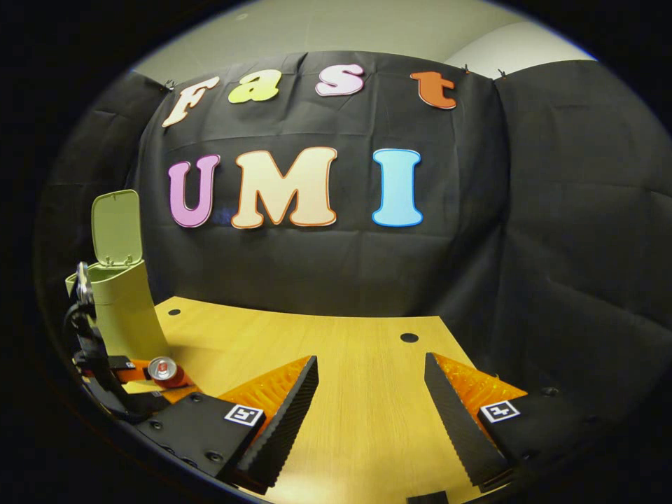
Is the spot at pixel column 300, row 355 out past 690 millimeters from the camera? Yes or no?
no
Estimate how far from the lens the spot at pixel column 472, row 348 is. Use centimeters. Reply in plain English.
In camera coordinates, the spot at pixel column 472, row 348 has a depth of 74.5 centimeters.
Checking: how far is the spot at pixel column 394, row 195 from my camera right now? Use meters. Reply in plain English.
The estimated depth of the spot at pixel column 394, row 195 from the camera is 0.710 meters.
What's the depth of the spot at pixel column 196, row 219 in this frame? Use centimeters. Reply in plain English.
Along the camera's viewing axis, the spot at pixel column 196, row 219 is 74.1 centimeters out.
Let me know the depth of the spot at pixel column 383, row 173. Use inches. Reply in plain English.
The range from the camera to the spot at pixel column 383, row 173 is 27.8 inches.
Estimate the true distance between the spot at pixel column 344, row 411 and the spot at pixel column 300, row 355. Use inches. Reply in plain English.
In the real scene, the spot at pixel column 344, row 411 and the spot at pixel column 300, row 355 are separated by 9.0 inches, point to point.
